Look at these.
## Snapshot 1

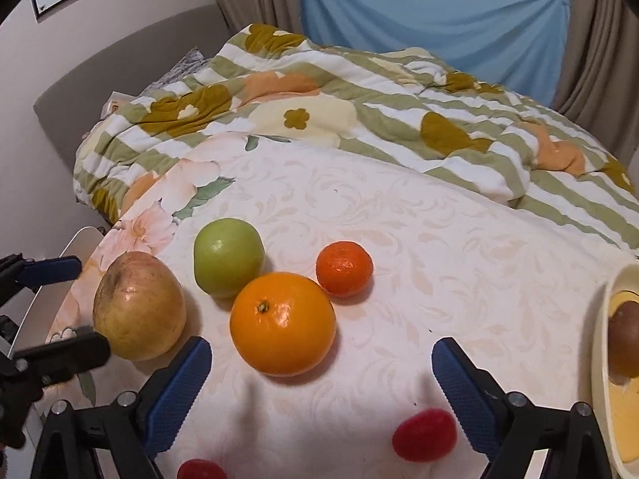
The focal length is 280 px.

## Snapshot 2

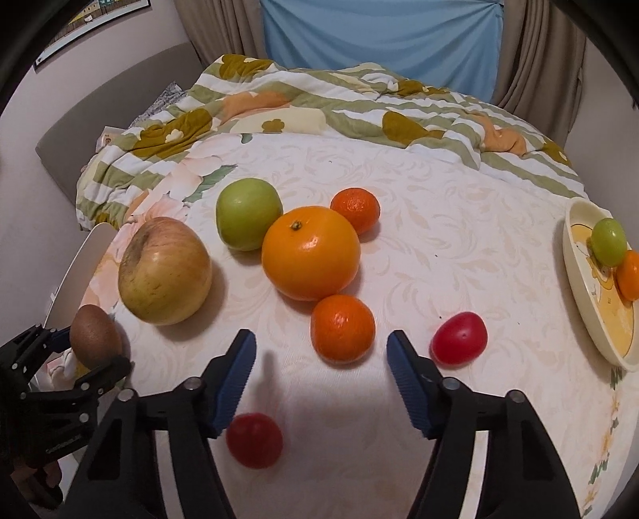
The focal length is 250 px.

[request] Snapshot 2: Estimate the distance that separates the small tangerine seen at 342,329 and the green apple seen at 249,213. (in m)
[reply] 0.093
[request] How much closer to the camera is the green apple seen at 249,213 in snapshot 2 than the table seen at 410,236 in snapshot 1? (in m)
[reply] 0.052
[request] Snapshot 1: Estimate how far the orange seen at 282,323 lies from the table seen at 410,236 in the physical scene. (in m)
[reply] 0.124
